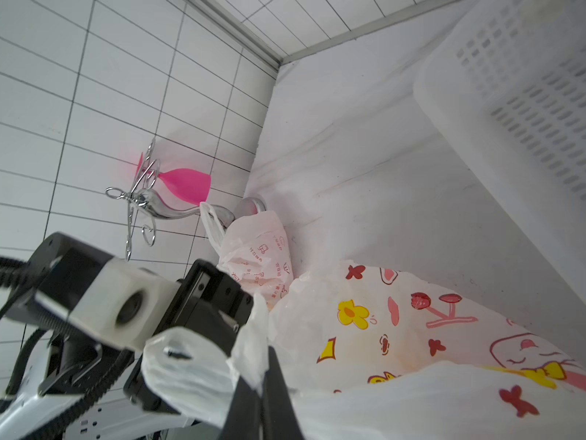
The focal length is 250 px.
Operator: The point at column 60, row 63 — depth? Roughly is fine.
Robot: 17 in
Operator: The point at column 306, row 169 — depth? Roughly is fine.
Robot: 22 in
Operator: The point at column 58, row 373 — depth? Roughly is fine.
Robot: 7 in
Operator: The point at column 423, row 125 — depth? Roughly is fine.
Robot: 16 in
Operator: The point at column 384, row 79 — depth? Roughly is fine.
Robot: 18 in
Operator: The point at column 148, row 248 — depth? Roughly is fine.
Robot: 24 in
